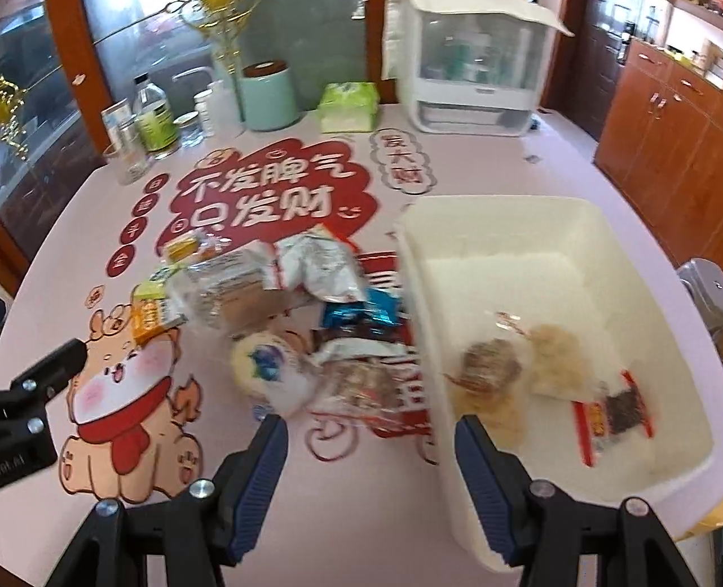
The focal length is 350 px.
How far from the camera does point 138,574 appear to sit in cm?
4.9

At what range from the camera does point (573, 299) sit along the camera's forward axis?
0.347 m

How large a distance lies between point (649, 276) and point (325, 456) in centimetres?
49.1

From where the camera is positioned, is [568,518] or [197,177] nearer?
[568,518]

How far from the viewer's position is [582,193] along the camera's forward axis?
1.591 ft

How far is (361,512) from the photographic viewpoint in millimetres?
232

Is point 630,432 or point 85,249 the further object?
point 85,249

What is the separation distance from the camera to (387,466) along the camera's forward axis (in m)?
0.255

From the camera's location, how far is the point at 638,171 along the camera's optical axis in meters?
1.441

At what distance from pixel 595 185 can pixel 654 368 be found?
0.405 m

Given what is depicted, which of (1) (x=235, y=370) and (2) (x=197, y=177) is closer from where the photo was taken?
(1) (x=235, y=370)

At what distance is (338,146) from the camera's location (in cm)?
56.2

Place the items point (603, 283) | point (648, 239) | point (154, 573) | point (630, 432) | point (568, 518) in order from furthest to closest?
point (648, 239)
point (603, 283)
point (630, 432)
point (154, 573)
point (568, 518)

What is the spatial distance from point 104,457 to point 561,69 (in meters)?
3.624

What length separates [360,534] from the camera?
221 millimetres

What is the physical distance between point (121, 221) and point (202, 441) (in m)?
0.436

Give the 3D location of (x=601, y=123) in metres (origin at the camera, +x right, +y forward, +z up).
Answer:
(1.930, 2.072, 1.474)

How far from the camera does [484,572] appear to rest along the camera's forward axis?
192 mm

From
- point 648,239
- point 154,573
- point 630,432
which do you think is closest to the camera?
point 154,573

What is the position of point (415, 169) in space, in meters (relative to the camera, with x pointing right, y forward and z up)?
(0.083, 0.510, 0.195)

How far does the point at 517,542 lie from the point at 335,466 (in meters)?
0.226

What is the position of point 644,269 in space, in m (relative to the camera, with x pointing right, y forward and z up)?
(0.413, 0.380, 0.049)

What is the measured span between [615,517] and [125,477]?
1.216 ft
